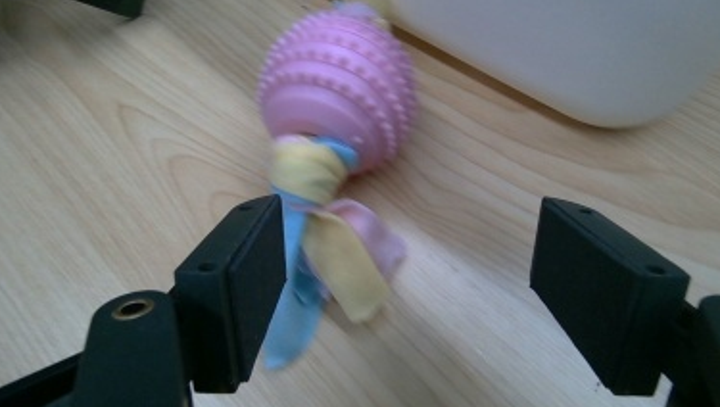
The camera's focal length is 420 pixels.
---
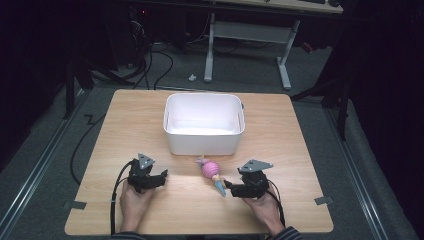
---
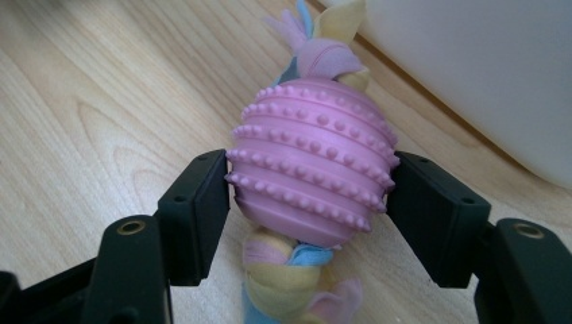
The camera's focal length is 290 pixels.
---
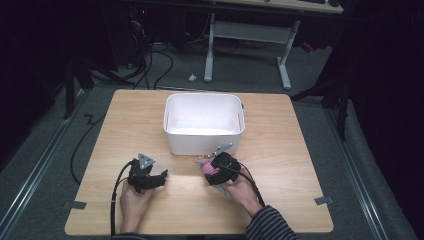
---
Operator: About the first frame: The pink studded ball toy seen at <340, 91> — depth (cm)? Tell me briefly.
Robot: Around 12.8 cm.
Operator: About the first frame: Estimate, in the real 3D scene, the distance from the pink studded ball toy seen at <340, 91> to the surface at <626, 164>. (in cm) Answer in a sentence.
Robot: My estimate is 12.2 cm.
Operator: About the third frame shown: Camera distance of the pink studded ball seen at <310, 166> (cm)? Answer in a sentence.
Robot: It's about 6.9 cm away.
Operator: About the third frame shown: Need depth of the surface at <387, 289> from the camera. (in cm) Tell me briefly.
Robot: Depth: 12.0 cm.
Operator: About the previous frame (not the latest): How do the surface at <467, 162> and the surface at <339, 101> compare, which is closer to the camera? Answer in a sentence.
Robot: It's the surface at <339, 101>.
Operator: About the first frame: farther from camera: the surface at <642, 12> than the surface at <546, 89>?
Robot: no
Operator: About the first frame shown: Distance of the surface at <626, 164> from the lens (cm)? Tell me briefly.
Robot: Roughly 16.6 cm.
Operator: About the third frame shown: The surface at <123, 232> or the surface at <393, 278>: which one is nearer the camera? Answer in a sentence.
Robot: That would be the surface at <123, 232>.
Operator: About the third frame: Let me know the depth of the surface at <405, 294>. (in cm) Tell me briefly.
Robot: 11.9 cm.
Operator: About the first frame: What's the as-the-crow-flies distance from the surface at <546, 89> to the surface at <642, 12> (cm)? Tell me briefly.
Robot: Roughly 4.6 cm.
